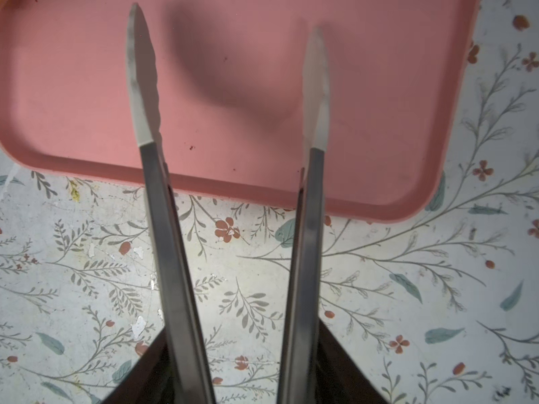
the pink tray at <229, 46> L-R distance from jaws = left: 0.014 metres
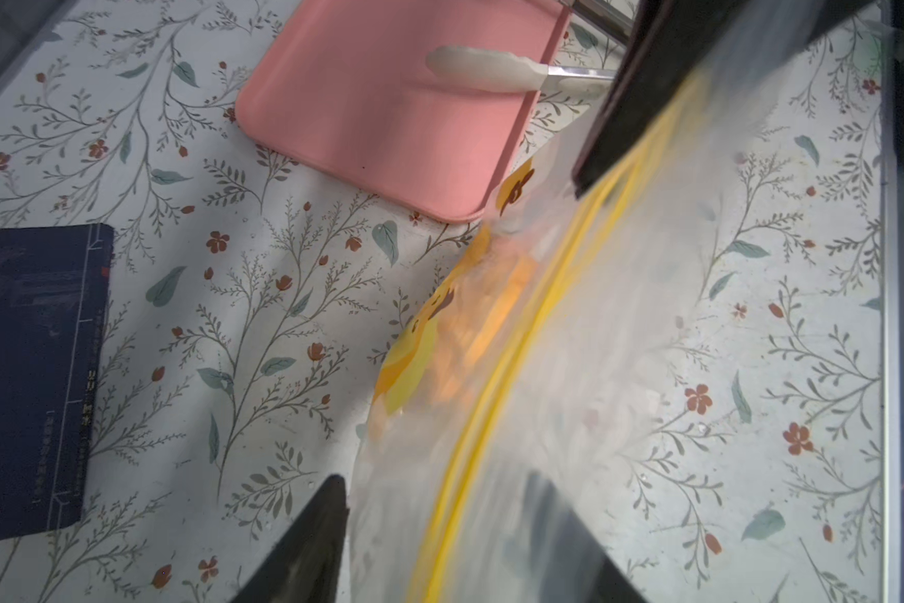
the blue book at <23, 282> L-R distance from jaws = left: 0.274 metres
